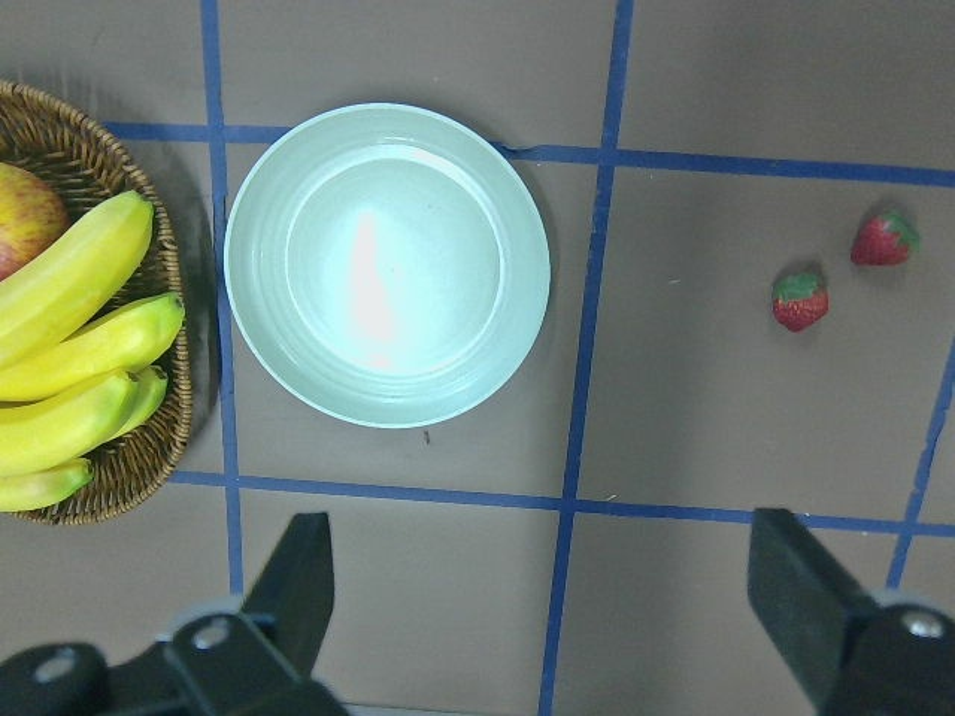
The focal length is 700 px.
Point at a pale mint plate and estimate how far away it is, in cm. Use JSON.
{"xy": [390, 261], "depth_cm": 43.9}
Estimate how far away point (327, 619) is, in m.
0.14
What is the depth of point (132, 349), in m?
0.40
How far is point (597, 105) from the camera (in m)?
0.41
